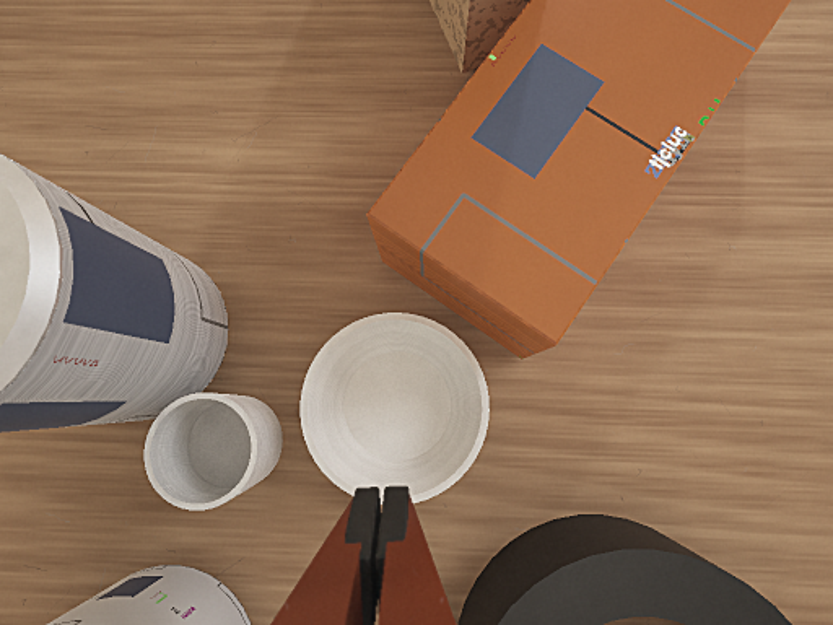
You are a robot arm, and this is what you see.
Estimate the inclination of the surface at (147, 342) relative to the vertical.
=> 0°
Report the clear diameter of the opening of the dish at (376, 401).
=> 0.07 meters
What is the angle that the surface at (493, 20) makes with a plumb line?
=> 0°
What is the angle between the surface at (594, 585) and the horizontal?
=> 0°
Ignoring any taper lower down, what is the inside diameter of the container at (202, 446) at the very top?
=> 0.04 meters
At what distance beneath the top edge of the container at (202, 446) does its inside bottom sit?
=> 0.03 meters
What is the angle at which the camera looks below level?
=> 80°
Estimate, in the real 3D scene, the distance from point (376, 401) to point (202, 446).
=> 0.07 meters
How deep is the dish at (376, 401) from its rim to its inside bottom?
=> 0.02 meters
